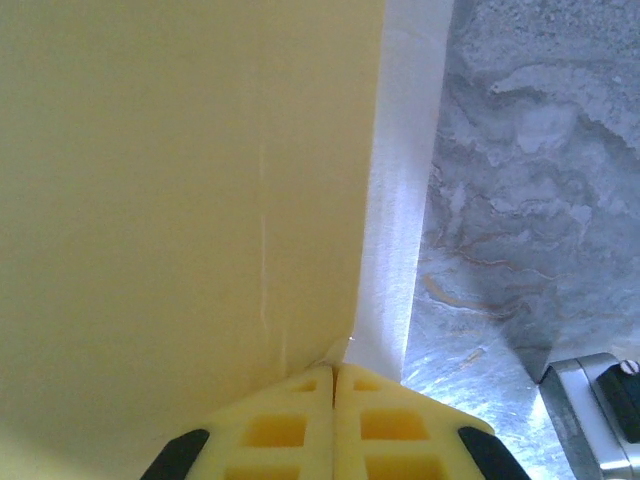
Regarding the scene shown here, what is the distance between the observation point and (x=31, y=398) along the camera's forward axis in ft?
0.33

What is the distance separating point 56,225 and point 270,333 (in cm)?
6.0

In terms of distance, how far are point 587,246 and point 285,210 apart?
0.13 meters

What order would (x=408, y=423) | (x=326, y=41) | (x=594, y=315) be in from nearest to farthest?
1. (x=408, y=423)
2. (x=326, y=41)
3. (x=594, y=315)

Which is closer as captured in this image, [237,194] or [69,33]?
[69,33]

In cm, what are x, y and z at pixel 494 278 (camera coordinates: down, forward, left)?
(1.4, 14.3, -6.2)

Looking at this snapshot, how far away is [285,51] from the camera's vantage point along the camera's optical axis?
0.09m

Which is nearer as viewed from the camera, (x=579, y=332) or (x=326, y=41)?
(x=326, y=41)

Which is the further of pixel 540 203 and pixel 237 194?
pixel 540 203

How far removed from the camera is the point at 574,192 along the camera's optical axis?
141mm

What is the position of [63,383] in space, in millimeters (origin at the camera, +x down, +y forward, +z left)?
(38, 102, 69)

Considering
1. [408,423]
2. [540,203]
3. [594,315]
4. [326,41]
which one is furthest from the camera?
[594,315]

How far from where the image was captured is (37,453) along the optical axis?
4.18 inches

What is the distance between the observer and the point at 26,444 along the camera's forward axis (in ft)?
0.34

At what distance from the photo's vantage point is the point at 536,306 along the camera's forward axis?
0.16 m

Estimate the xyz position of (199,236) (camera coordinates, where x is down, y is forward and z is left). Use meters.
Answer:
(-0.001, 0.098, 0.031)

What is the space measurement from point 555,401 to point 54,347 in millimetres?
180

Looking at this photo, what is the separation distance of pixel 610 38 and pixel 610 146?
3.7cm

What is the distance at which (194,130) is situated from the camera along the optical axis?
0.289 feet

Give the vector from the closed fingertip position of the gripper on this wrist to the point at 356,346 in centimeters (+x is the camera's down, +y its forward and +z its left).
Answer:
(-0.1, 3.3, -0.9)

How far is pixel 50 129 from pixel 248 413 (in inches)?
2.74

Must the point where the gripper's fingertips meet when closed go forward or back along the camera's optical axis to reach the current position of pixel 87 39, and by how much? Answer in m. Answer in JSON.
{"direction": "back", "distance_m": 0.017}

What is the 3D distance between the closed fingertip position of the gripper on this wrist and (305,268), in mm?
32

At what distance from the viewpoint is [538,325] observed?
0.16 m

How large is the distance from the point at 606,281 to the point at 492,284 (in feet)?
0.22

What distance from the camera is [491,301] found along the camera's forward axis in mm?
147

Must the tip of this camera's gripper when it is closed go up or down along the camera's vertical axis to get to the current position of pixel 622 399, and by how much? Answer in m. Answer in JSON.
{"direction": "down", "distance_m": 0.020}
